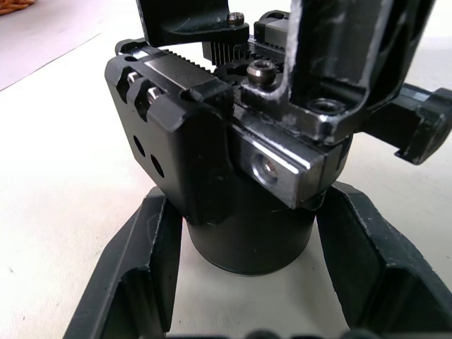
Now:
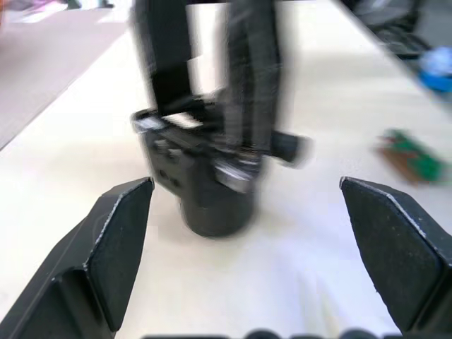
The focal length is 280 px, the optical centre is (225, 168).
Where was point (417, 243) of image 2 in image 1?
on the gripper
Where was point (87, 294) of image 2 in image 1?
on the gripper
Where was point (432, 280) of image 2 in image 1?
on the gripper
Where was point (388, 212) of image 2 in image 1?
on the gripper
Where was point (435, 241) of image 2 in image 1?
on the gripper
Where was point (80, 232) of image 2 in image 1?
on the gripper
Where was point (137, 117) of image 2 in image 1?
[120, 52]
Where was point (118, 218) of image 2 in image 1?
on the gripper
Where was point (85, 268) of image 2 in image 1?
on the gripper
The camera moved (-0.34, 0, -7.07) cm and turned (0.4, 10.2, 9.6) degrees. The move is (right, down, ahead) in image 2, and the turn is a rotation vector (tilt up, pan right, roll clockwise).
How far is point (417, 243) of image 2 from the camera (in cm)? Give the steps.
Same point in image 1: it moves with the camera, so can't triangulate
Depth ≈ 6.4 cm
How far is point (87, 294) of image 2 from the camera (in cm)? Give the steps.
Same point in image 1: it moves with the camera, so can't triangulate
Depth ≈ 6.0 cm
